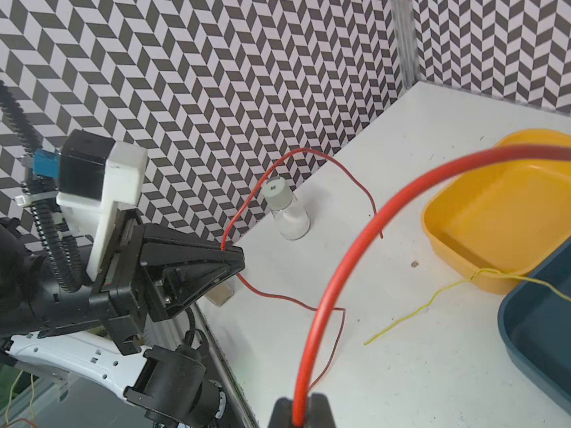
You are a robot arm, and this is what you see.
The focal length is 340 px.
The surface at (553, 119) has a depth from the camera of 24 inches.
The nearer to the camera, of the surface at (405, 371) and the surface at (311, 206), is the surface at (405, 371).
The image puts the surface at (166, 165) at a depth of 25 inches.
